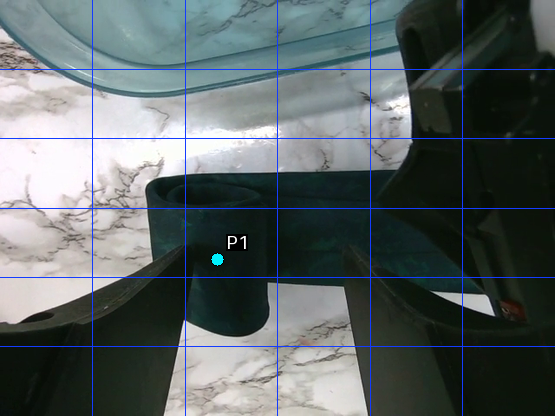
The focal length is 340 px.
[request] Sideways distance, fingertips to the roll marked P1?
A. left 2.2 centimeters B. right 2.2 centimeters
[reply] A. left 2.2 centimeters
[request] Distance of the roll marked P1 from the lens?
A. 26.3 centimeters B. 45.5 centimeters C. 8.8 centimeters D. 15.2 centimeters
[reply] D. 15.2 centimeters
